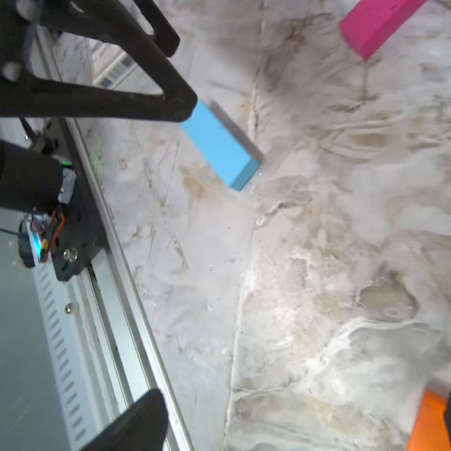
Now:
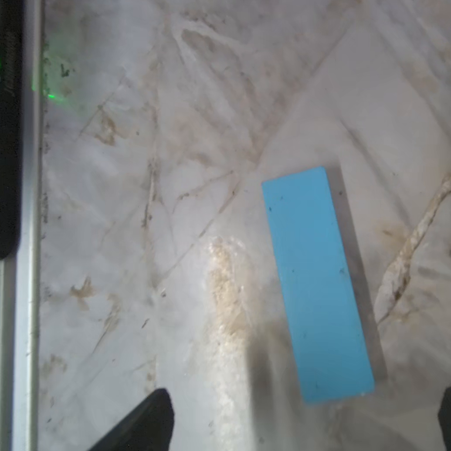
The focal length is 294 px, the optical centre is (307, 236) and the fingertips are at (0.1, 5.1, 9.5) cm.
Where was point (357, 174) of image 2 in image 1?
[221, 95]
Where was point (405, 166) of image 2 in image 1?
[237, 76]
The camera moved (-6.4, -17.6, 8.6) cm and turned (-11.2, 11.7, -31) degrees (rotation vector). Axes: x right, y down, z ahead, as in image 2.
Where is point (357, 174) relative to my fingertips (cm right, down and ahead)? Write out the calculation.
Same point in image 1: (221, 95)
Lens distortion: small
Corrected for the turn = (221, 95) rotated by (11.2, -11.7, 31) degrees = (260, -42)
Disparity in y = -42 - 174 = -216 px
Pixels from centre = -42 - 236 = -278 px
Depth = (focal length * move down - pixels from centre * move ahead) / disparity = (294 * (-17.6) - (-278) * 8.6) / (-216) = (-5174.4 - (-2390.8)) / (-216) = -2783.6 / (-216) = 12.9 cm
Right of the camera = (x - centre x) * depth / focal length = (357 - 307) * 12.9 / 294 = 2.2 cm
Down from the camera = (y - centre y) * depth / focal length = (174 - 236) * 12.9 / 294 = -2.7 cm
Offset = (right, down, depth) - fingertips = (2.2, -2.7, 12.9) - (0.1, 5.1, 9.5) = (2.1, -7.8, 3.4) cm
Between the fingers? no
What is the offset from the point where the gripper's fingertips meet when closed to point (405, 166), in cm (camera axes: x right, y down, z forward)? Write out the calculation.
Same point in image 1: (237, 76)
Lens distortion: small
Corrected for the turn = (237, 76) rotated by (11.2, -11.7, 31) degrees = (288, -50)
Disparity in y = -50 - 166 = -216 px
Pixels from centre = -50 - 236 = -286 px
Depth = (focal length * move down - pixels from centre * move ahead) / disparity = (294 * (-17.6) - (-286) * 8.6) / (-216) = (-5174.4 - (-2459.6)) / (-216) = -2714.8 / (-216) = 12.6 cm
Right of the camera: about 4.2 cm
Down from the camera: about -2.8 cm
Offset = (right, down, depth) - fingertips = (4.2, -2.8, 12.6) - (0.1, 5.1, 9.5) = (4.1, -7.9, 3.1) cm
Between the fingers? no
